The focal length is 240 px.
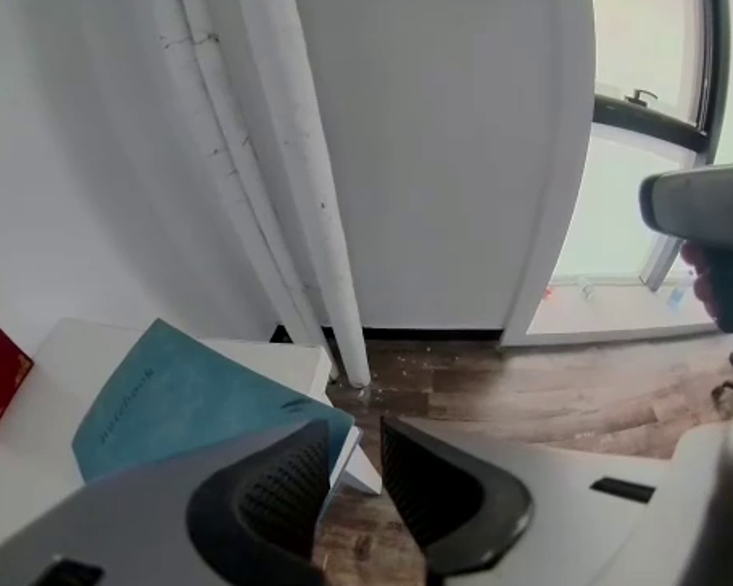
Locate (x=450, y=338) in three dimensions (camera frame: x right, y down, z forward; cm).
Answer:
(35.1, 19.1, 98.9)

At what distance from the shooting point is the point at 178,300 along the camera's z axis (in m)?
0.602

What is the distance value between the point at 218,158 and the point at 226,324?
2.013 ft

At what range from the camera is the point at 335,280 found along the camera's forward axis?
56.2cm

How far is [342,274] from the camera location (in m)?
0.561

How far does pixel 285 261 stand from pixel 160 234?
1.268 ft

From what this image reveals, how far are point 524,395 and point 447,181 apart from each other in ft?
2.579

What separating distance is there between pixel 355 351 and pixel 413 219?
1.433 feet

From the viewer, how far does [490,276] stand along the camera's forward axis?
30.13 inches

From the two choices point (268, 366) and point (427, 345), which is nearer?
point (268, 366)

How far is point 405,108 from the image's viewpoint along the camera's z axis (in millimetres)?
474

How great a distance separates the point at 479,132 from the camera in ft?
1.595

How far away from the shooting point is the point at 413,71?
16.34 inches

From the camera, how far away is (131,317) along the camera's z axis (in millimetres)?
451

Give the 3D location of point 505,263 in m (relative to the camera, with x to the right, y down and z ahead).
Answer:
(0.441, -0.094, 0.724)

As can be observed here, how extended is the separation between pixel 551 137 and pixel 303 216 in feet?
2.009

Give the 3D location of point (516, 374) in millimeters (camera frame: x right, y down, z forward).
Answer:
(579, 310, 843)

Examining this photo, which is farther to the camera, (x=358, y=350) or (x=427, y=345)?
(x=427, y=345)

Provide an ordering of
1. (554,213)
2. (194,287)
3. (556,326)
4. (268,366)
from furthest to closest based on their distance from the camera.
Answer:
(556,326), (194,287), (554,213), (268,366)

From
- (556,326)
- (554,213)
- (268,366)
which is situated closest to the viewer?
(268,366)

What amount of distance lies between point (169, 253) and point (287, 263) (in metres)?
0.372

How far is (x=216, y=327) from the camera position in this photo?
2.497 ft

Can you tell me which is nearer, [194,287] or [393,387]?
[194,287]
